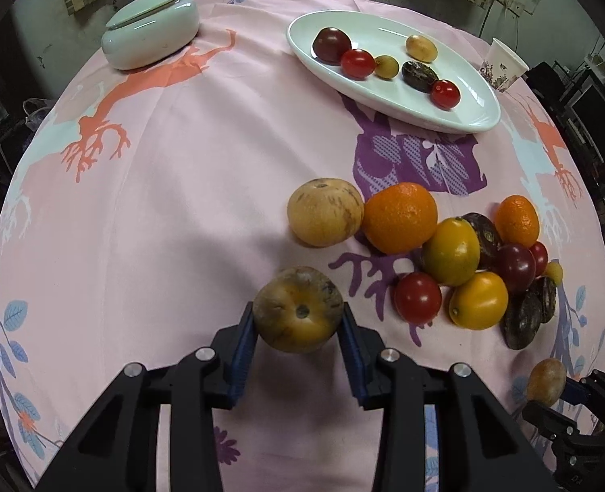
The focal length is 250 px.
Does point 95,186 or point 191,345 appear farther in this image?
point 95,186

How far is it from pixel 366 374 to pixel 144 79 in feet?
1.075

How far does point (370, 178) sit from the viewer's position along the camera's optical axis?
6.50 inches

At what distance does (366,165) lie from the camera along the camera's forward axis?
0.168 metres

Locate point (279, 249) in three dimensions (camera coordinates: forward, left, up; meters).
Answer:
(0.144, 0.013, -0.002)

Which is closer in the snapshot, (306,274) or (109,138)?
(306,274)

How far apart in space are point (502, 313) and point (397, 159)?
13.5 cm

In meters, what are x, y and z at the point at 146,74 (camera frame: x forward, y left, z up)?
(0.194, 0.181, 0.200)

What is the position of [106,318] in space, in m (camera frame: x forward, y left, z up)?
(0.117, 0.126, -0.047)

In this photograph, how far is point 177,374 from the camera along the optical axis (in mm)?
65

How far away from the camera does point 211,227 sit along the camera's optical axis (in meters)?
0.144

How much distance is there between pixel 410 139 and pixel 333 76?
82mm

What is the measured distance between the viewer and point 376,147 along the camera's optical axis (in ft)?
0.569

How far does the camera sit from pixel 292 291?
0.105m

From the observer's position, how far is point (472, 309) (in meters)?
0.118

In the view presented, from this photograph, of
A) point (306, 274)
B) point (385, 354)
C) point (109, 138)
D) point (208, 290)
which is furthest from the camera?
point (109, 138)

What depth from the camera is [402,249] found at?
0.421ft

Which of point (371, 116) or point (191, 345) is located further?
point (371, 116)

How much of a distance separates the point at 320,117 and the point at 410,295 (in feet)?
0.486

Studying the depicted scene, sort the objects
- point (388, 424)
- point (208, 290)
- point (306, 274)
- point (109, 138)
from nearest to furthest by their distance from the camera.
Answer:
point (388, 424), point (306, 274), point (208, 290), point (109, 138)

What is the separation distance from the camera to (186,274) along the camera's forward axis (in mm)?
133

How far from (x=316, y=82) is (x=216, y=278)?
19.3cm

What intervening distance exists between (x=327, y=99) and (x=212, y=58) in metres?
0.142
